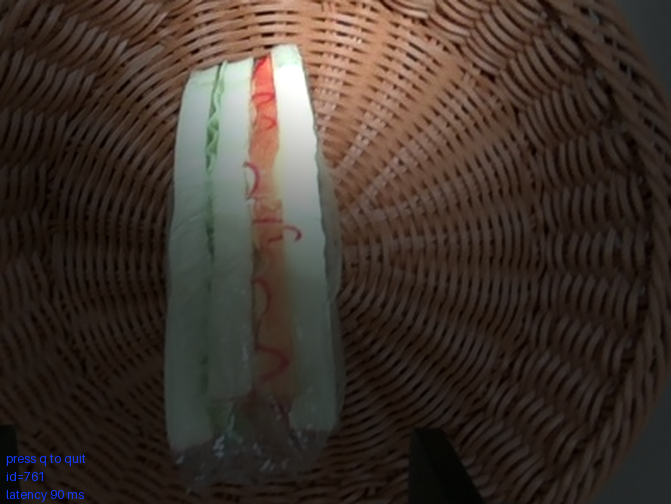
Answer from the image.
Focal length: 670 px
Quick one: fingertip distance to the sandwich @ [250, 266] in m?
0.056 m away.
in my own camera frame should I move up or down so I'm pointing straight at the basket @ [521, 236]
Up, in the image.
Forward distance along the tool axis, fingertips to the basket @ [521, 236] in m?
About 0.125 m, forward only.
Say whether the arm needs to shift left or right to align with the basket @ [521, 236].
Right, I think.
